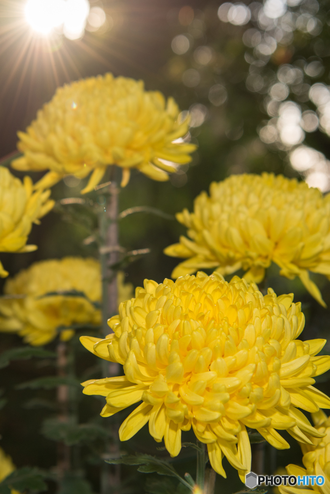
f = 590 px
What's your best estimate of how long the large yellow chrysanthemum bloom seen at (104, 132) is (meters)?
0.152
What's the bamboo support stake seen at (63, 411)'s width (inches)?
0.4
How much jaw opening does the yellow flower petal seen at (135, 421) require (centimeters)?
1.0
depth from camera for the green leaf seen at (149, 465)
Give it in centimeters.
36.0
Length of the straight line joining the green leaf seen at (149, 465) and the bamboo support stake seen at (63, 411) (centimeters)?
34.0
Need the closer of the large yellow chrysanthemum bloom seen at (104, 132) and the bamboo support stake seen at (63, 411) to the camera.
large yellow chrysanthemum bloom
